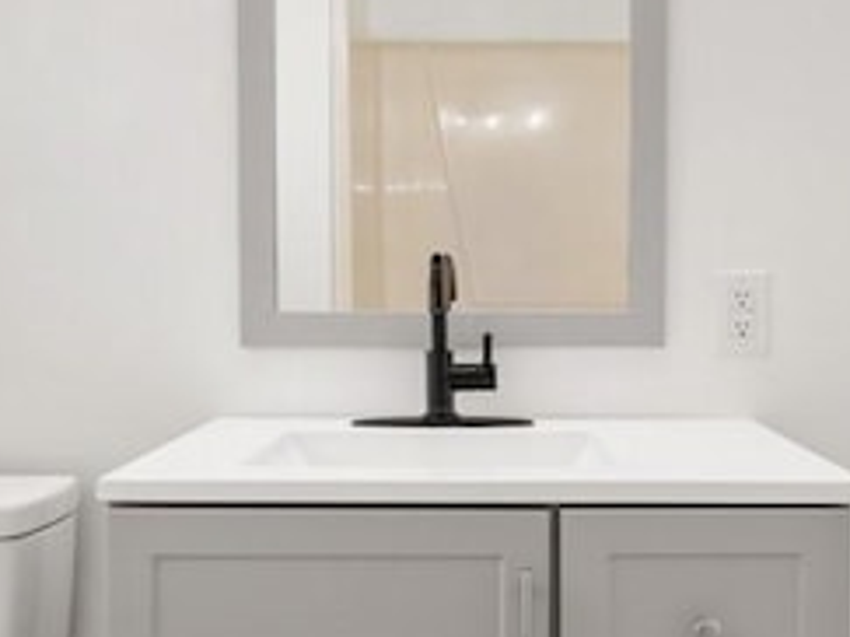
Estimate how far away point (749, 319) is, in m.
1.82
